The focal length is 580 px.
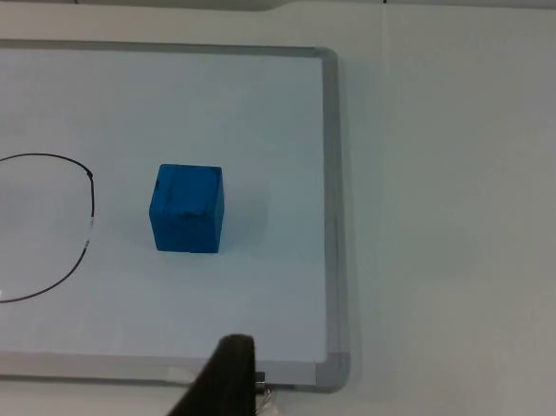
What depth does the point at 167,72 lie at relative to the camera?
2.019ft

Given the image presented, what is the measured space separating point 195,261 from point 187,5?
1.404 ft

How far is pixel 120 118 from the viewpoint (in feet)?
1.865

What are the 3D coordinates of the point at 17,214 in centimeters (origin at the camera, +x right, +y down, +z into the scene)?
(-21.9, 0.6, 49.1)

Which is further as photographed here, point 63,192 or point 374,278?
point 63,192

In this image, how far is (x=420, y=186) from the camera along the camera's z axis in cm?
51.8

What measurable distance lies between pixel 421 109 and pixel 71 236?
35.4 centimetres

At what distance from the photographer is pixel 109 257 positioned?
0.462 meters

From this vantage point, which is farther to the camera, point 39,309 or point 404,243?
point 404,243

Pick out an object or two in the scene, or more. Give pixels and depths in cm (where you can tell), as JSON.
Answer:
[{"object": "ring", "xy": [71, 227]}, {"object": "blue cube", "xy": [188, 208], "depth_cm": 42.7}]

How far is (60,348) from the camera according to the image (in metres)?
0.412

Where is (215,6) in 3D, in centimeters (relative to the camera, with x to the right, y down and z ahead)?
(-8.0, -26.0, 75.3)

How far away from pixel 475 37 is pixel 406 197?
26.8 centimetres

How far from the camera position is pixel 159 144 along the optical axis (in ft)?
1.790

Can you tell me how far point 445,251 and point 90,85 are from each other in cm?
38.9

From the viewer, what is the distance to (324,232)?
47.8 centimetres

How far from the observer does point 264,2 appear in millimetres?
746

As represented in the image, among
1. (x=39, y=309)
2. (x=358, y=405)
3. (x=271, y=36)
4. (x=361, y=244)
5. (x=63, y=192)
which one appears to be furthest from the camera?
(x=271, y=36)
